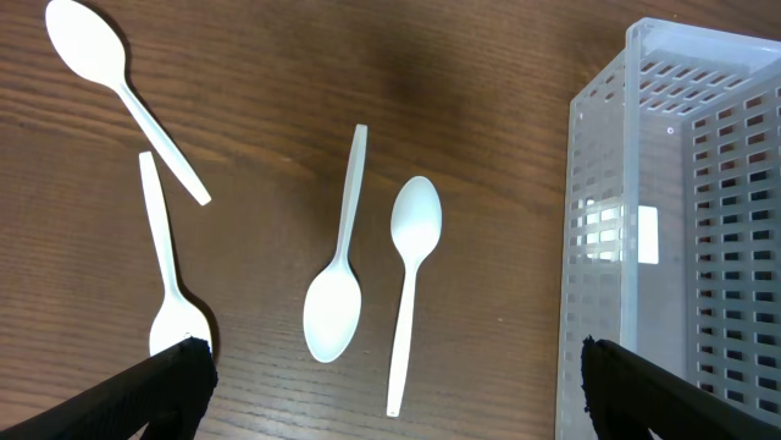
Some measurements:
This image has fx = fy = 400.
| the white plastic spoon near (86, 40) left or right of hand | Left |
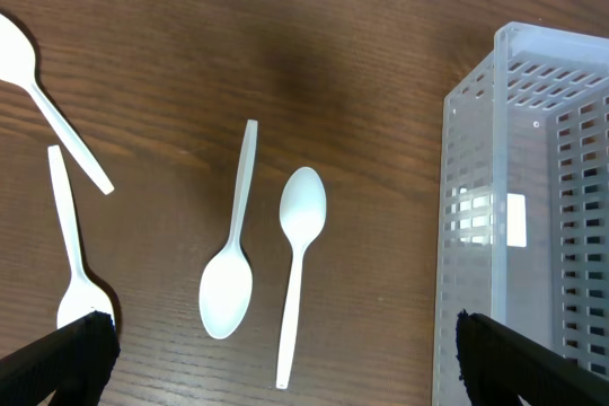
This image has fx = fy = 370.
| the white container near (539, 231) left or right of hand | Right |
